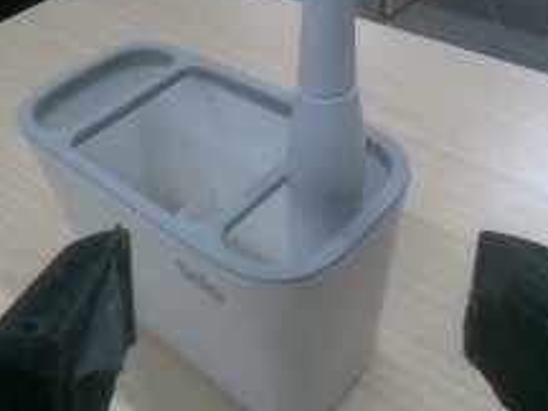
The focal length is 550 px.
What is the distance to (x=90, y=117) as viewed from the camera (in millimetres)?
211

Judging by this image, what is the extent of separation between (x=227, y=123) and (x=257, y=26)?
26.9 centimetres

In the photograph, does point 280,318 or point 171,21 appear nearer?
point 280,318

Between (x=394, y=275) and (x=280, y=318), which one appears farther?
(x=394, y=275)

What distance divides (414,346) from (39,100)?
0.657 feet

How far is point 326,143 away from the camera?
0.155 meters

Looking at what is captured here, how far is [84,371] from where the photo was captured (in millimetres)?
72

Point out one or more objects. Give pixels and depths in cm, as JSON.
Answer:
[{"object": "holder", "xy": [221, 254], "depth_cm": 15.8}, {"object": "stick", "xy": [326, 115], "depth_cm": 14.9}]

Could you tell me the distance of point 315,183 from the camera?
0.165 meters

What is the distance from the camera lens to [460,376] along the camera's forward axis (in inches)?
9.87

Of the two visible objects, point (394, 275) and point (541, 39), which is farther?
point (541, 39)

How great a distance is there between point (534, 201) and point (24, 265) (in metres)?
0.296

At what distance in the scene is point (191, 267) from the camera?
0.565 feet

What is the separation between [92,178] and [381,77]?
0.291 m

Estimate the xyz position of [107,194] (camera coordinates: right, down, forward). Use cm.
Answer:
(-5.5, -0.4, 18.2)

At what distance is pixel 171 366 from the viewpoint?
26.0cm

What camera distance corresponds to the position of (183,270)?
178 millimetres

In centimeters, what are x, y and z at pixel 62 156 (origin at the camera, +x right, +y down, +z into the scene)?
(-7.6, -1.8, 19.6)
